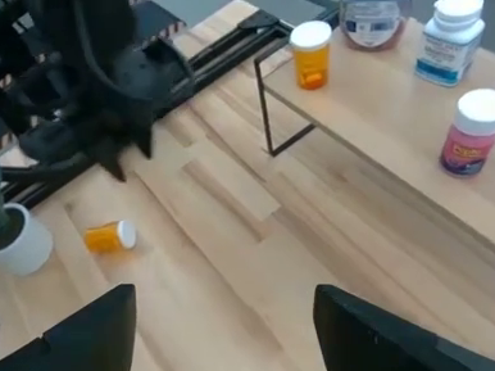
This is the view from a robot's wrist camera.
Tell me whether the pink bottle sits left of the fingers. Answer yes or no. no
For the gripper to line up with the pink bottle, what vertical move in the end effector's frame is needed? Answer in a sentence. Seen from the wrist camera, the pink bottle sits off the gripper axis vertically, at 0.031 m up.
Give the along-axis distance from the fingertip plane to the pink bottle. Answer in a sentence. Moving straight along its axis, the tool tip reaches the level of the pink bottle after 0.263 m.
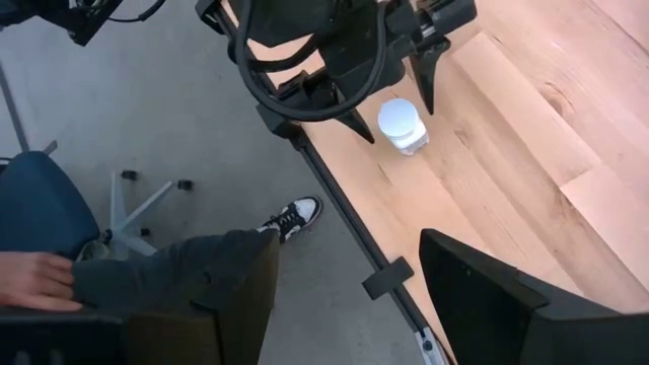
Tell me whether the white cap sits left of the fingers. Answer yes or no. no
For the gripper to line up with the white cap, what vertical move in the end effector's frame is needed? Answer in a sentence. Seen from the wrist camera, the white cap sits off the gripper axis vertically, at 0.006 m up.
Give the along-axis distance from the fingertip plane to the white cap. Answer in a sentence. Moving straight along its axis, the tool tip reaches the level of the white cap after 0.230 m.
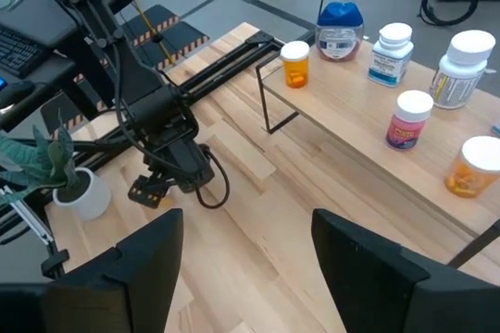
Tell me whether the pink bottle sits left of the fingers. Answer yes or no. no
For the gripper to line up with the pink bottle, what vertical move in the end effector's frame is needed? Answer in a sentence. Seen from the wrist camera, the pink bottle sits off the gripper axis vertically, at 0.005 m up.
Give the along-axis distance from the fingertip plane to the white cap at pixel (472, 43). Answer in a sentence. Moving straight along its axis, the tool tip reaches the level of the white cap at pixel (472, 43) after 0.288 m.
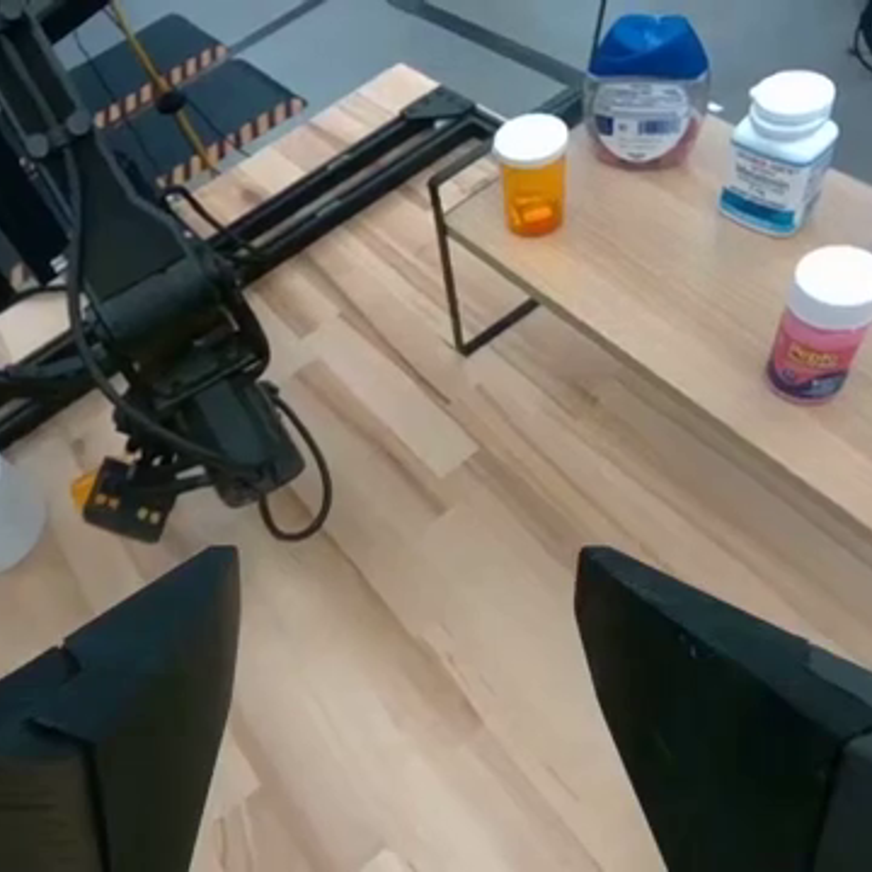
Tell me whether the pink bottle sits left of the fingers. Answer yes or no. no
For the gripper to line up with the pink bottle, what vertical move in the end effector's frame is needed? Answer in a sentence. Seen from the wrist camera, the pink bottle sits off the gripper axis vertically, at 0.001 m up.
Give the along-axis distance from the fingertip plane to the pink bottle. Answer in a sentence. Moving straight along its axis, the tool tip reaches the level of the pink bottle after 0.269 m.
